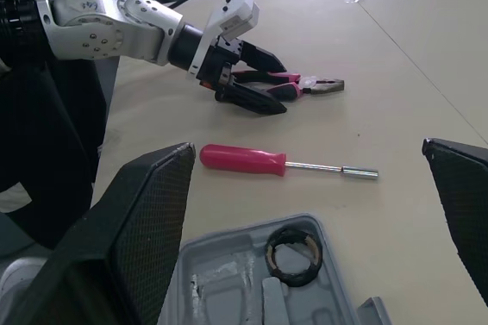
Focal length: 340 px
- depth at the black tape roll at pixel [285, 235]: 269 mm
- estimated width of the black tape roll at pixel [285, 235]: 43 mm
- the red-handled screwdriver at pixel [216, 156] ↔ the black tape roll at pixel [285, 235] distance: 105 mm
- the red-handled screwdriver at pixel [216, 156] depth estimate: 329 mm
